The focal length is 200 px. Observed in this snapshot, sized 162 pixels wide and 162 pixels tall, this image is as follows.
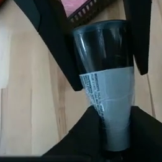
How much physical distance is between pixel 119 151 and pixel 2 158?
64mm

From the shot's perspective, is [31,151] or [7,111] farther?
[7,111]

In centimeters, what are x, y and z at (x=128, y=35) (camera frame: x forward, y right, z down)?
(9.2, 2.2, -2.1)

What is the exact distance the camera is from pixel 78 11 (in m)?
0.27

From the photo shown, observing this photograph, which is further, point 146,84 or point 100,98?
point 146,84

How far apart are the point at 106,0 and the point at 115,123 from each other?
244mm

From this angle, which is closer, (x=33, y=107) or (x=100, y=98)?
(x=100, y=98)

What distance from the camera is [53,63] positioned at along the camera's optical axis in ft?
1.03

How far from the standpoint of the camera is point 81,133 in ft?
0.24

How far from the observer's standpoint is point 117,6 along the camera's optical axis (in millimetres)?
303

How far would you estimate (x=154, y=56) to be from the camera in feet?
0.87

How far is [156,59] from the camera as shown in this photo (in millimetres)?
262

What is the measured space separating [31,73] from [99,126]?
0.26 meters

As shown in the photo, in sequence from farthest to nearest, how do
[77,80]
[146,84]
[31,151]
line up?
[31,151]
[146,84]
[77,80]

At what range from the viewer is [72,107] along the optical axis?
0.29 meters

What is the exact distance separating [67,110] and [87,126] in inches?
8.25

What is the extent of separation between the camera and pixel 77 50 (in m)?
0.10

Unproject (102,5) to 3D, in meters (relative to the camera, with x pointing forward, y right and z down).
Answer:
(0.293, 0.032, -0.112)

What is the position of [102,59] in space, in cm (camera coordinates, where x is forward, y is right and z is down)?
(8.8, 0.9, -1.0)

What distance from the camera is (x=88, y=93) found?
0.312ft

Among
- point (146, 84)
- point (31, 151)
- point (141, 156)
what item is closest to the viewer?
point (141, 156)

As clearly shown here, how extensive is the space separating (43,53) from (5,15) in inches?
4.71
